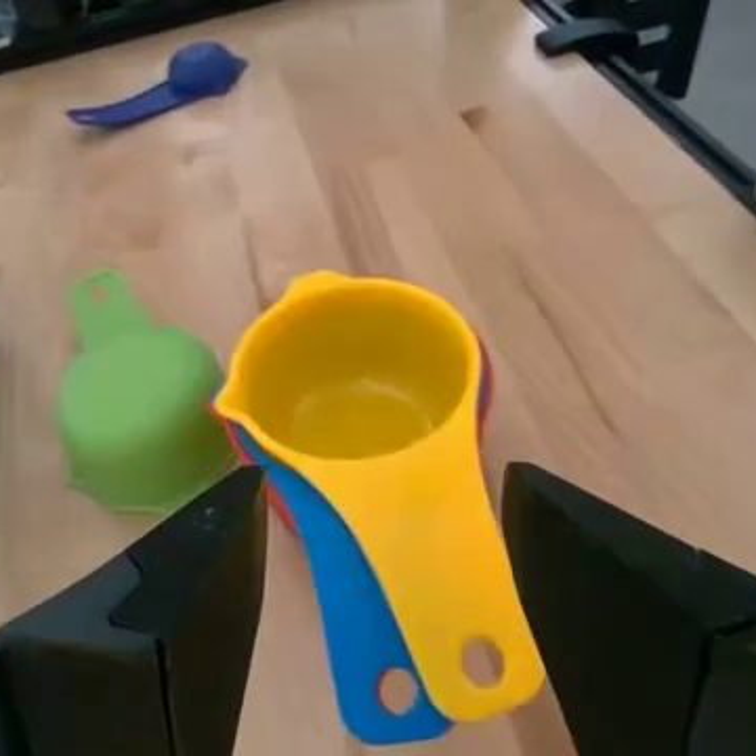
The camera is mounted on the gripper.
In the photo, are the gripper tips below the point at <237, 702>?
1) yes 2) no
2)
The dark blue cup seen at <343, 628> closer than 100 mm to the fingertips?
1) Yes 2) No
1)
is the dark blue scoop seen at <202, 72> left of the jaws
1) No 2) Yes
2)
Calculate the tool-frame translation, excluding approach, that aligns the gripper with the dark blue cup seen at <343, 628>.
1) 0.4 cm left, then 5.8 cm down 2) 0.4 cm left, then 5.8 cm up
1)
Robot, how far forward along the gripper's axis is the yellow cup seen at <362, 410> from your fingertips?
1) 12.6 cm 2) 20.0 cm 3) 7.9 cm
1)
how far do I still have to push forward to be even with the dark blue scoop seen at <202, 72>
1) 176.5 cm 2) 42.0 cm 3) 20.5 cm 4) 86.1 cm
2)
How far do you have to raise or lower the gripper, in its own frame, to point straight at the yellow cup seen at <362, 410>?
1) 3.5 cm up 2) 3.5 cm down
2)
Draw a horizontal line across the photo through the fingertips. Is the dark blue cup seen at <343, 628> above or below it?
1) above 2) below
2)
